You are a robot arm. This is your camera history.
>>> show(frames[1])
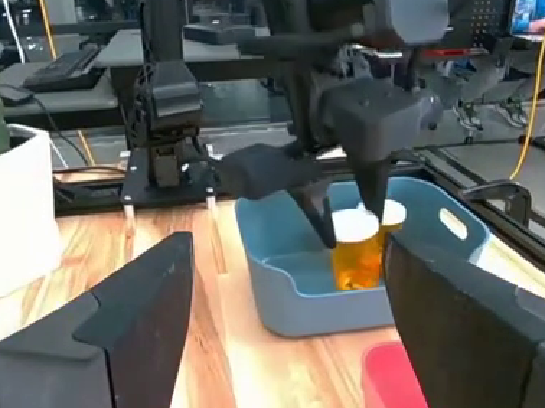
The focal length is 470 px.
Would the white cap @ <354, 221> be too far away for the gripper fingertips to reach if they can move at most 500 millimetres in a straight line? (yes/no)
no
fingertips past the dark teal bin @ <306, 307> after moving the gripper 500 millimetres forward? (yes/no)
yes
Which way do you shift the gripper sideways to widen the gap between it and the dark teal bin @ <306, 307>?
left
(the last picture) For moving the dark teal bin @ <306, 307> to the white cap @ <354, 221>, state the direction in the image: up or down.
up
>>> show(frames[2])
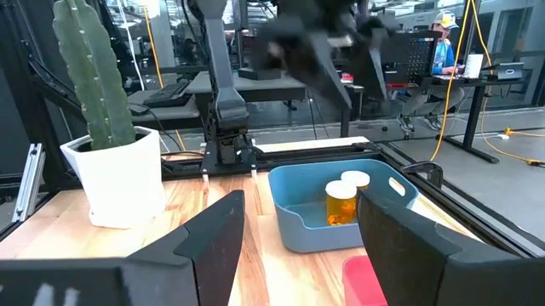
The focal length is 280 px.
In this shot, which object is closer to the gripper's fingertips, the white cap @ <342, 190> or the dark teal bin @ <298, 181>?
the white cap
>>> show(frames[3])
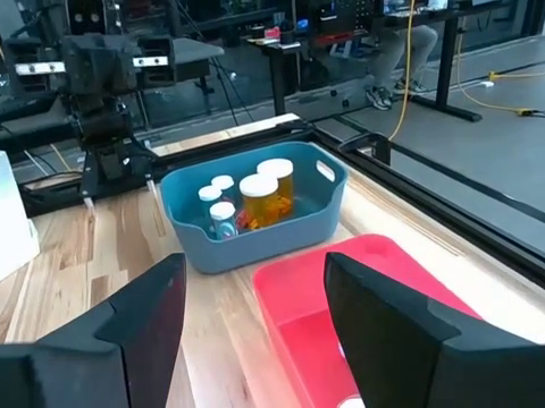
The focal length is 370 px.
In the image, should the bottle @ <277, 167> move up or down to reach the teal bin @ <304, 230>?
down
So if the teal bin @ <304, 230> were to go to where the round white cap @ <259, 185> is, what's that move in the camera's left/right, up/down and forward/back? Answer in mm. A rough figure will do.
left: 47 millimetres, up: 52 millimetres, forward: 32 millimetres
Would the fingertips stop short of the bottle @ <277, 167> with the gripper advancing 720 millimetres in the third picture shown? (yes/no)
no
